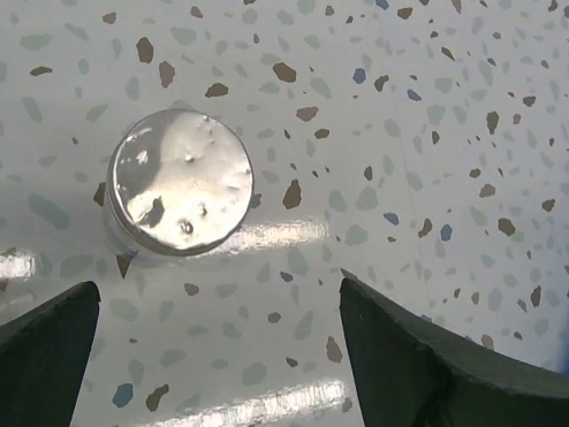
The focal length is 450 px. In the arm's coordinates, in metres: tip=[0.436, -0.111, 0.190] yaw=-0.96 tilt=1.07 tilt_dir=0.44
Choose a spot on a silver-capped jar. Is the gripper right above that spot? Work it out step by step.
Silver-capped jar: pixel (180, 175)
Going straight down, the gripper lands at: (155, 296)
Error right in the image ≈ -0.011 m (as if seen from straight overhead; perspective puts the point's pixel right of the landing spot)
Error up in the image ≈ 0.044 m
Image right, in the arm's axes = (cos(yaw), sin(yaw)) = (cos(-0.96), sin(-0.96)) = (0.574, -0.819)
Image up, in the arm's axes = (-sin(yaw), cos(yaw)) = (0.819, 0.574)
Move = error right * image right + error up * image up = -0.011 * (0.574, -0.819) + 0.044 * (0.819, 0.574) = (0.030, 0.034) m
New position = tip + move = (0.436, -0.111) + (0.030, 0.034) = (0.466, -0.077) m
Distance to move = sqrt(0.030^2 + 0.034^2) = 0.045 m
Lined up (within 0.02 m)? 0.045 >= 0.02, so no
